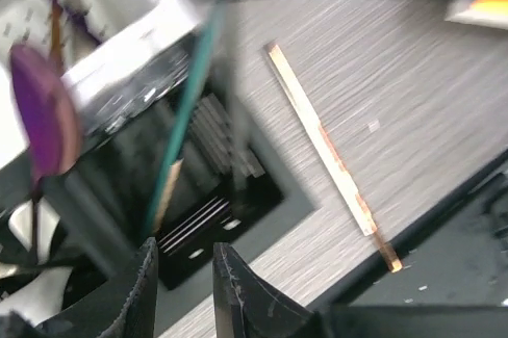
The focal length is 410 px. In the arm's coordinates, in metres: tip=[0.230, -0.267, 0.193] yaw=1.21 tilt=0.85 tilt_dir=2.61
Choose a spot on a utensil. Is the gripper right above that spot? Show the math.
Utensil: pixel (283, 72)
Spot straight below the gripper: (148, 209)
Error right in the image ≈ 0.111 m
Error up in the image ≈ 0.111 m
Image right, in the arm's axes = (cos(yaw), sin(yaw)) = (cos(1.21), sin(1.21)) = (0.353, 0.936)
Image up, in the arm's axes = (-sin(yaw), cos(yaw)) = (-0.936, 0.353)
Move = error right × image right + error up × image up = 0.111 × (0.353, 0.936) + 0.111 × (-0.936, 0.353) = (-0.065, 0.143) m
Goal = tip + move = (0.230, -0.267) + (-0.065, 0.143) = (0.165, -0.124) m
Length of the move = √((-0.065)² + 0.143²) = 0.157 m
Lined up (within 0.02 m)? 0.157 ≥ 0.02, so no
